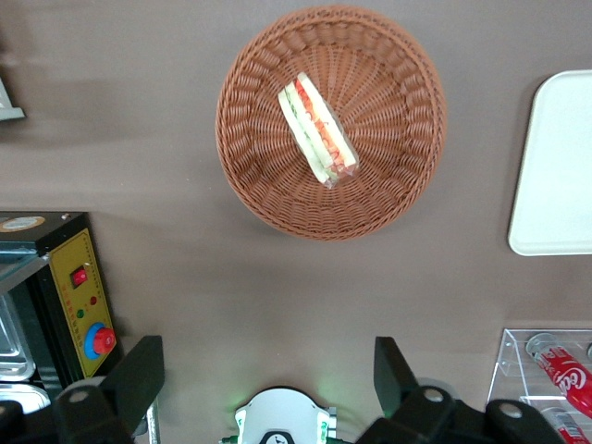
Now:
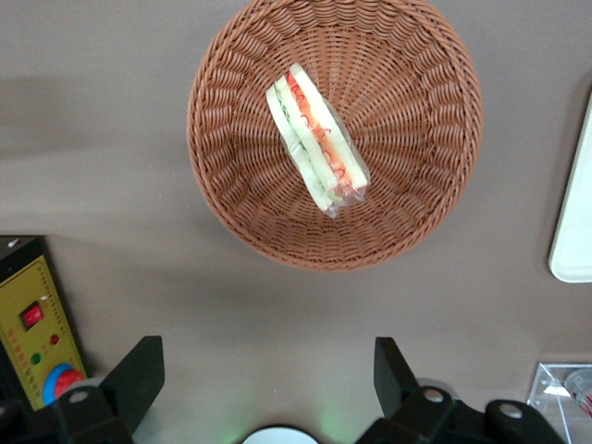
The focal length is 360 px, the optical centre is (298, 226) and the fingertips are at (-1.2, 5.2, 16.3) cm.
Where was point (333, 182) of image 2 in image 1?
[329, 161]
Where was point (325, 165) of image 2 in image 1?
[323, 148]
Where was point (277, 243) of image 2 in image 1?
[284, 217]
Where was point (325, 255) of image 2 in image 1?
[323, 228]
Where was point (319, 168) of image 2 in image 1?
[319, 151]
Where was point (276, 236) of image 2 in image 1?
[283, 211]
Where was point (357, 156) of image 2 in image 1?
[349, 144]
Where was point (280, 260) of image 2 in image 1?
[286, 231]
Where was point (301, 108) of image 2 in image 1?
[305, 106]
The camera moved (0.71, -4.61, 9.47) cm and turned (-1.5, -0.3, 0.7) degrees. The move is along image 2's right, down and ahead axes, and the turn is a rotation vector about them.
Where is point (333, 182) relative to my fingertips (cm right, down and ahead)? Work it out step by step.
Match in image 1: (329, 161)
Lens distortion: small
With the camera's turn undone = (329, 161) rotated by (1.5, 0.3, -0.7) degrees = (330, 151)
Parallax in y = 151 - 182 = -31 px
Pixels from centre = 151 - 226 = -75 px
Depth = (focal length × move down - pixels from centre × move ahead) / parallax = (360 × (-4.61) - (-75) × 9.47) / (-31) = (-1659.6 - (-710.25)) / (-31) = -949.35 / (-31) = 30.6 cm
Right of the camera = (x - centre x) × depth / focal length = (333 - 298) × 30.6 / 360 = 3.0 cm
Down from the camera = (y - centre y) × depth / focal length = (182 - 226) × 30.6 / 360 = -3.7 cm
From the fingertips = (right, down, depth) - fingertips = (3.0, -3.7, 30.6) - (-1.2, 5.2, 16.3) = (4.2, -8.9, 14.3) cm
Between the fingers? no
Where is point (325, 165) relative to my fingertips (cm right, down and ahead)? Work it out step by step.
Match in image 1: (323, 148)
Lens distortion: small
With the camera's turn undone = (323, 148) rotated by (1.5, 0.3, -0.7) degrees = (324, 138)
Parallax in y = 138 - 165 = -27 px
Pixels from centre = 138 - 226 = -88 px
Depth = (focal length × move down - pixels from centre × move ahead) / parallax = (360 × (-4.61) - (-88) × 9.47) / (-27) = (-1659.6 - (-833.36)) / (-27) = -826.24 / (-27) = 30.6 cm
Right of the camera = (x - centre x) × depth / focal length = (325 - 298) × 30.6 / 360 = 2.3 cm
Down from the camera = (y - centre y) × depth / focal length = (165 - 226) × 30.6 / 360 = -5.2 cm
From the fingertips = (right, down, depth) - fingertips = (2.3, -5.2, 30.6) - (-1.2, 5.2, 16.3) = (3.5, -10.4, 14.3) cm
Between the fingers? no
